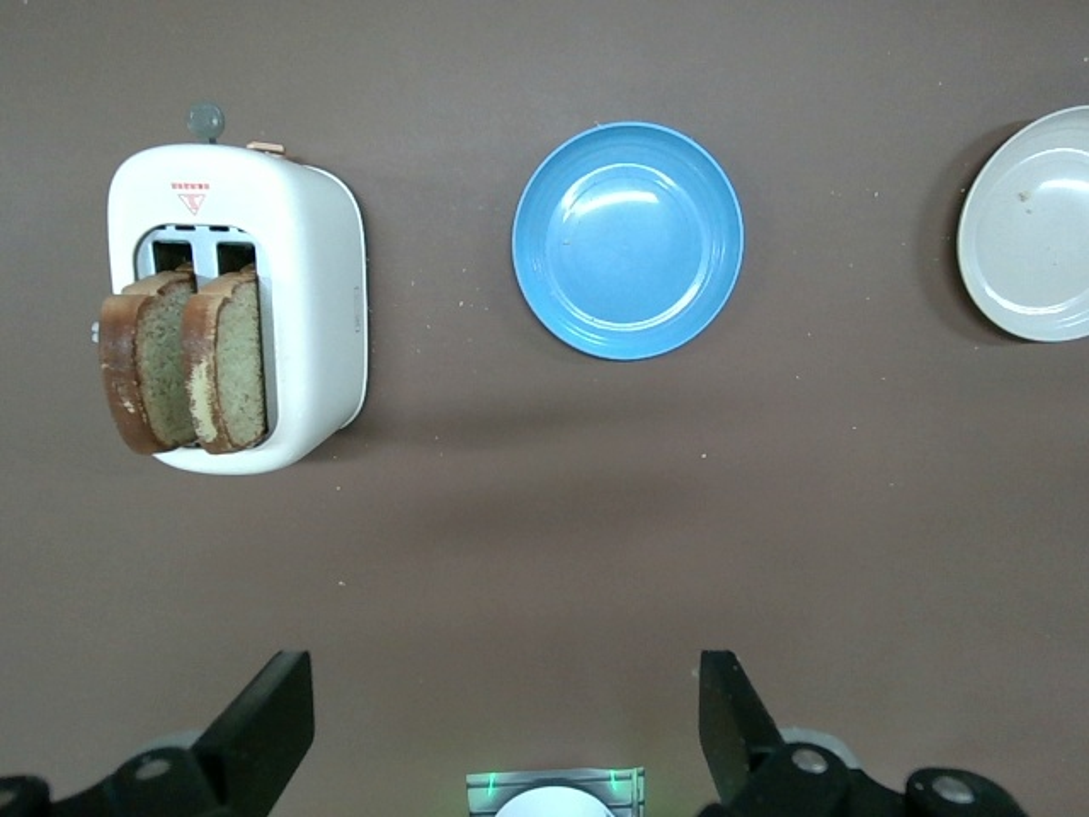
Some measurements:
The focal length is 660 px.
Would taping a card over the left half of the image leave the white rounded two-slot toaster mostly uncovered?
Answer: no
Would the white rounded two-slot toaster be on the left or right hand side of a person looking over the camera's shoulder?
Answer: left
